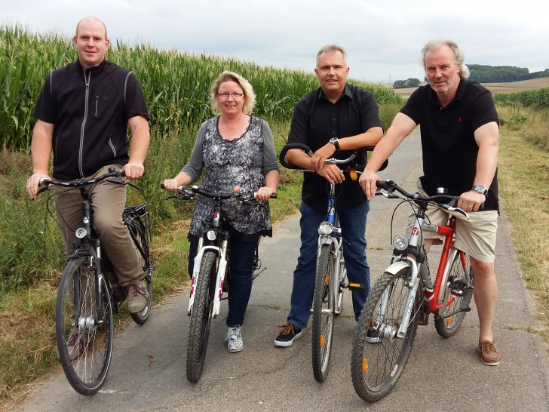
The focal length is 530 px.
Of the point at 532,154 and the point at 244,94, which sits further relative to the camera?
the point at 532,154

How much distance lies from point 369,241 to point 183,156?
3307 millimetres

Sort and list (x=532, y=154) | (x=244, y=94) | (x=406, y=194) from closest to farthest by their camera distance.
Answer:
(x=406, y=194), (x=244, y=94), (x=532, y=154)

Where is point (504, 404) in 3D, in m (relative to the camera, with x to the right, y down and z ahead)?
(1.41, 1.21, 3.22)

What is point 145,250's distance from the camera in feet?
15.1

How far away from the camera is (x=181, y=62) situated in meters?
11.2

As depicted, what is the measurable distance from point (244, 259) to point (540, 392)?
2.15 meters

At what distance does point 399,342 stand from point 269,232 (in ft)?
4.05

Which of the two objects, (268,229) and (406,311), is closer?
(406,311)

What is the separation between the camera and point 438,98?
12.1 feet

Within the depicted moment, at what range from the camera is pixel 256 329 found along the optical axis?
446 cm

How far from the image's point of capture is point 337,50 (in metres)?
3.78

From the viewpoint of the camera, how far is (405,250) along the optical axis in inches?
132

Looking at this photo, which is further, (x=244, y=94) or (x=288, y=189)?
(x=288, y=189)

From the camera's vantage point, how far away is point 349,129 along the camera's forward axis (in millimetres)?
3891

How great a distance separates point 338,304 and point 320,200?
925mm

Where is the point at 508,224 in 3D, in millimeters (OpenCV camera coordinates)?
(3487, 275, 7859)

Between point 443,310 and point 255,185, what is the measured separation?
1.67 meters

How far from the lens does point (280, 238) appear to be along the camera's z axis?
732cm

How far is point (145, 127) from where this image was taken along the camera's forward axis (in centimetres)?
391

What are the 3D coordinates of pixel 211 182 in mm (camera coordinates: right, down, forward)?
(-472, -178, 3957)

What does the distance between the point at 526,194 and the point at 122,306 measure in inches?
318

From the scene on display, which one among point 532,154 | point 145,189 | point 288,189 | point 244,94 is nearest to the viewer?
point 244,94
